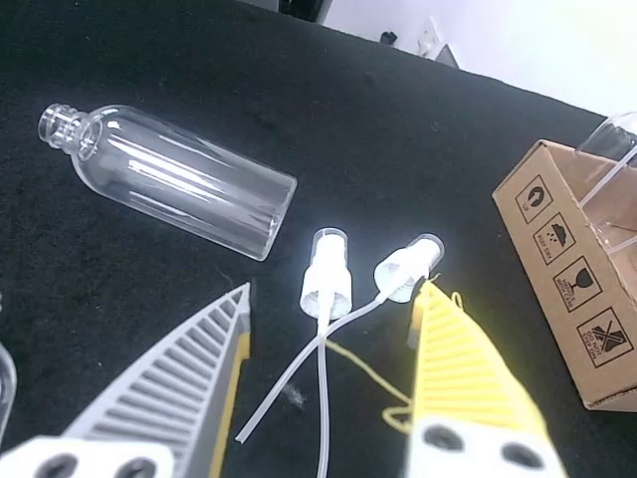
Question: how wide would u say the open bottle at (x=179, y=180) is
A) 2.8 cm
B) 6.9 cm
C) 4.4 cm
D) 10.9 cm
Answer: C

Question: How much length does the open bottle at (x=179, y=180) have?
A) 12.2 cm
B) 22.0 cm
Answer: A

